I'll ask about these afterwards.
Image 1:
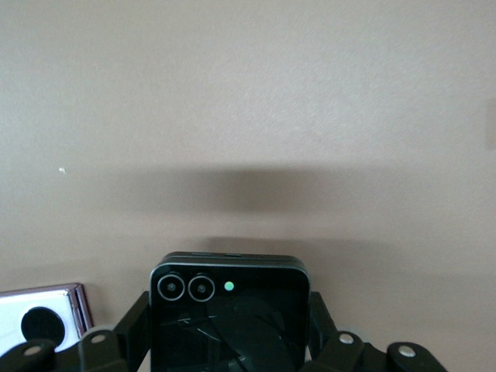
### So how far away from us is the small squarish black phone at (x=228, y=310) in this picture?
13.2 centimeters

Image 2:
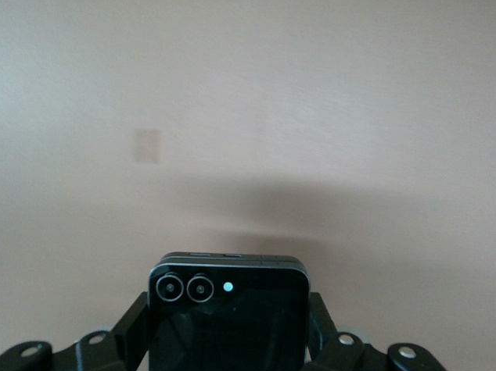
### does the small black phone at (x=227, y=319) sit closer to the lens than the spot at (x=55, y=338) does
yes

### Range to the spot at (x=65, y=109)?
27.5 centimeters

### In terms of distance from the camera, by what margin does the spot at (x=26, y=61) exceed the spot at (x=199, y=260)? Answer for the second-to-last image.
5.9 centimeters

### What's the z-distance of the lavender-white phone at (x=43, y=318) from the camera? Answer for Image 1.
20.1 centimeters

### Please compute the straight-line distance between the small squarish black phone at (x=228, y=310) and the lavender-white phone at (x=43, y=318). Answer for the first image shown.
15.2 centimeters

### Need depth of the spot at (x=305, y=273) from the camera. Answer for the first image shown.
13.3 centimeters

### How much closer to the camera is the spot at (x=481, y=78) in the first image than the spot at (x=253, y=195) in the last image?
8.9 centimeters

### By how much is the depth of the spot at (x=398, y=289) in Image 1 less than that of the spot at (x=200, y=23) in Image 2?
5.8 centimeters

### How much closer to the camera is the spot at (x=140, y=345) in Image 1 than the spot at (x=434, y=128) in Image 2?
10.0 centimeters

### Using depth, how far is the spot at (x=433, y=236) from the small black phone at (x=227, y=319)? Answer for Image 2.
19.2 centimeters

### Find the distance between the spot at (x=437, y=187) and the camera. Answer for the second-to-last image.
18.1 centimeters

